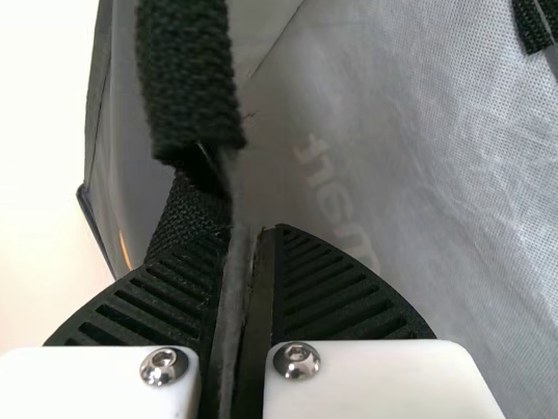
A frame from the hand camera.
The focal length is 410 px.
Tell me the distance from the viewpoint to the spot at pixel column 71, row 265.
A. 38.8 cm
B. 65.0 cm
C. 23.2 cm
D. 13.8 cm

A. 38.8 cm

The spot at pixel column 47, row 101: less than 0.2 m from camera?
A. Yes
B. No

B. No

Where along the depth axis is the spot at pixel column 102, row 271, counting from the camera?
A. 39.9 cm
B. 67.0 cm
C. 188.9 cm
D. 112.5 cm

A. 39.9 cm

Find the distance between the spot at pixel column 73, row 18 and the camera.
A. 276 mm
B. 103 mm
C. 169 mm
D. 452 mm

D. 452 mm

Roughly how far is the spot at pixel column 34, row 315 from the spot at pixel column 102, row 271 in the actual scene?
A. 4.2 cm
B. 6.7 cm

B. 6.7 cm

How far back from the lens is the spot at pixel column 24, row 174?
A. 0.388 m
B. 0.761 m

A. 0.388 m

